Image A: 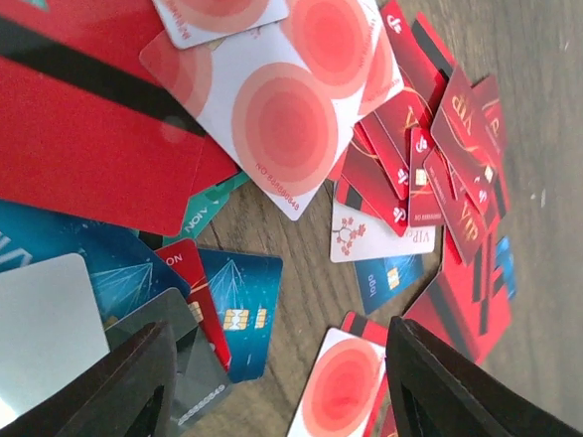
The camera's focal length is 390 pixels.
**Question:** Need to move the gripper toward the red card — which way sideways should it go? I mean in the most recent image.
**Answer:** left

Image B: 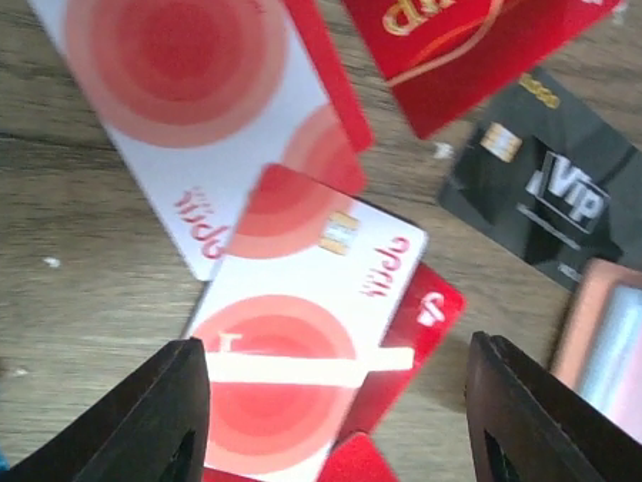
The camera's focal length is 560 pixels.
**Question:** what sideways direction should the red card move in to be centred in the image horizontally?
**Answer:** left

